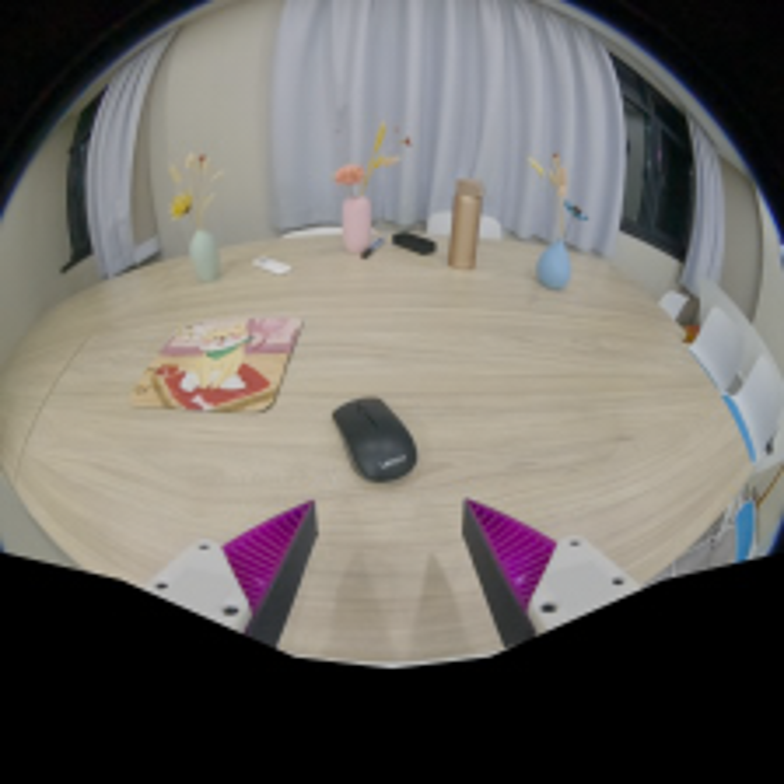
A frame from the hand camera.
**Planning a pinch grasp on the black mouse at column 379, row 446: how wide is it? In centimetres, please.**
roughly 5.2 cm

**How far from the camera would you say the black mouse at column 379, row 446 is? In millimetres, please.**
Looks like 272 mm.

